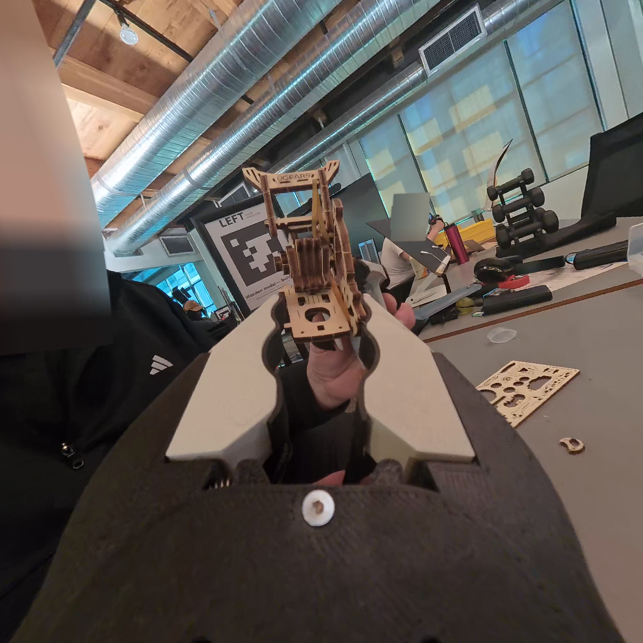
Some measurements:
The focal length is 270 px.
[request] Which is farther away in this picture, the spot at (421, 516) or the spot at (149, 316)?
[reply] As for the spot at (421, 516) and the spot at (149, 316), the farther away is the spot at (149, 316).
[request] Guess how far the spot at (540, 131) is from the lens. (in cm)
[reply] The spot at (540, 131) sits 388.6 cm from the camera.
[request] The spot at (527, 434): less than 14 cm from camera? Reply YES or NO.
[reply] NO
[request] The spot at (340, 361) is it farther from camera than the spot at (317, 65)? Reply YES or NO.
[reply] NO
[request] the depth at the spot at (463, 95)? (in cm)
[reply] The camera is separated from the spot at (463, 95) by 403.9 cm.
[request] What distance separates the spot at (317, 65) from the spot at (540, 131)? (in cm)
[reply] Going straight from the spot at (317, 65) to the spot at (540, 131) covers 341.6 cm.
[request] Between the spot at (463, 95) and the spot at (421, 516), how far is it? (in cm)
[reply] The direct distance between the spot at (421, 516) and the spot at (463, 95) works out to 566.0 cm.
